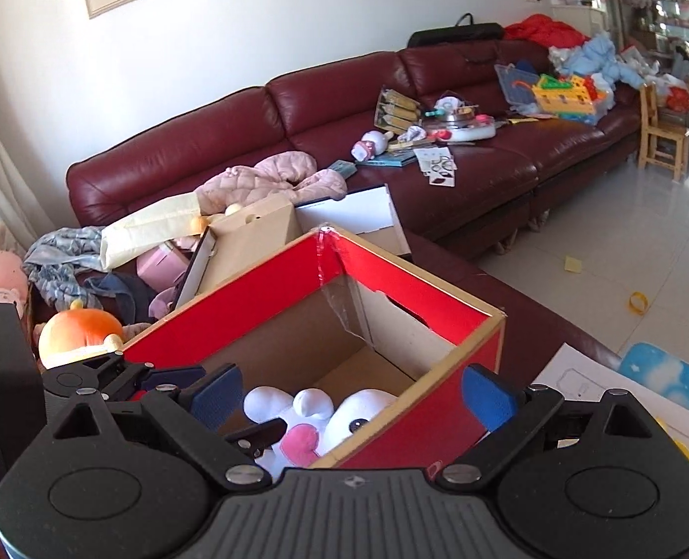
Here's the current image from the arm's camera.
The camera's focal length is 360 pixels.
How far back from the lens is the maroon sofa at (344, 107) in cm?
147.4 cm.

Need depth of the orange plush at (80, 329) from the camera. Answer in cm.
54.3 cm.

When you look at this picture and think about how far things are from the camera, which would you say is nearer, the spot at (545, 41) or the spot at (556, 302)?
The spot at (556, 302).

Depth reading at the spot at (543, 181) in cm?
130.7 cm.

